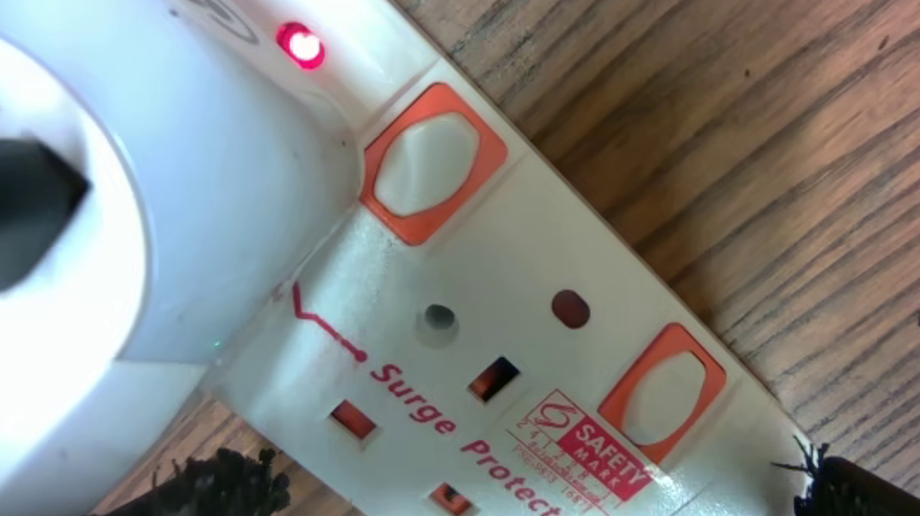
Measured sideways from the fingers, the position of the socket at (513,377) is 4 millimetres left.
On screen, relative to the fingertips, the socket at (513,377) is higher.
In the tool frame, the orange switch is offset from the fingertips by 16 millimetres left, 52 millimetres up and 10 millimetres forward.
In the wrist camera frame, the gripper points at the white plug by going up.
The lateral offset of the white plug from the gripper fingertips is 36 millimetres left.
